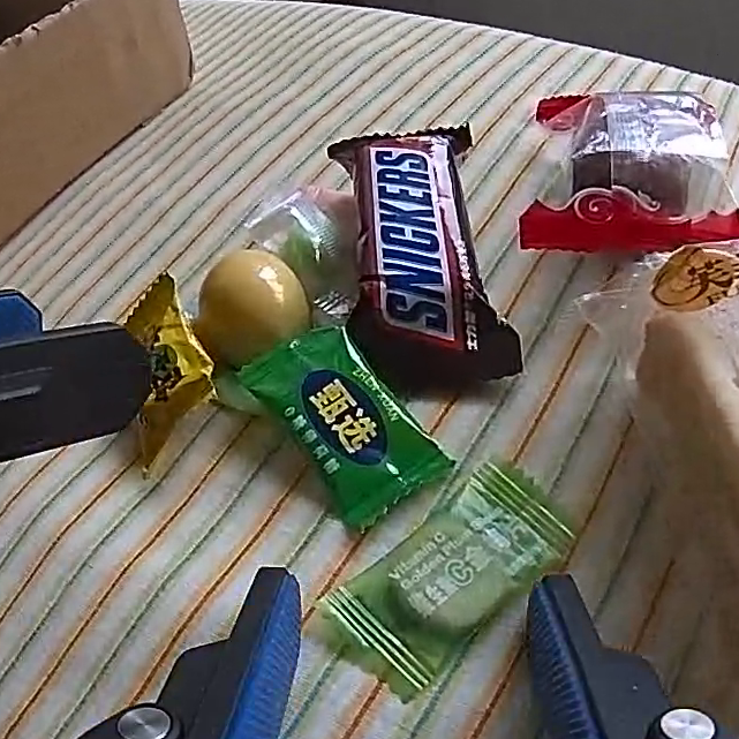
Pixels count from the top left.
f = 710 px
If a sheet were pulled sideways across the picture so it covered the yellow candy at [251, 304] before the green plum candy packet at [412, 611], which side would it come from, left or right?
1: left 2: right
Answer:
1
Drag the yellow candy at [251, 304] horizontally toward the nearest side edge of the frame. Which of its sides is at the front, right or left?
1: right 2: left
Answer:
2
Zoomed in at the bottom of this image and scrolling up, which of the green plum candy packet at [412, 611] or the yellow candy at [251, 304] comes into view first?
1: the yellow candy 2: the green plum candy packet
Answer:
2
